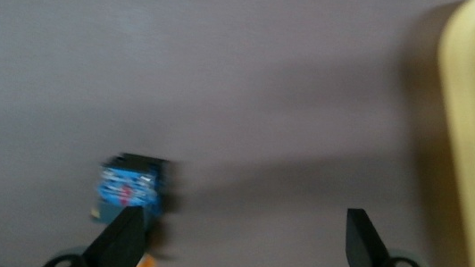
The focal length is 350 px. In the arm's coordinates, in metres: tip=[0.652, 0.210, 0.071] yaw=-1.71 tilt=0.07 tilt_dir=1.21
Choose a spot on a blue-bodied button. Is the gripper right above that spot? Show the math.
Blue-bodied button: pixel (130, 186)
Going straight down, the gripper lands at: (262, 164)
Gap right in the image ~ -0.084 m
Gap up in the image ~ -0.007 m
Image right, in the arm's axes = (cos(yaw), sin(yaw)) = (cos(-1.71), sin(-1.71)) = (-0.139, -0.990)
Image up, in the arm's axes = (-sin(yaw), cos(yaw)) = (0.990, -0.139)
Move = gap right * image right + gap up * image up = -0.084 * (-0.139, -0.990) + (-0.007) * (0.990, -0.139) = (0.005, 0.084) m
New position = tip + move = (0.652, 0.210) + (0.005, 0.084) = (0.657, 0.294) m
Length of the move = sqrt(0.005**2 + 0.084**2) = 0.084 m
Lined up (within 0.02 m)? 0.084 >= 0.02, so no
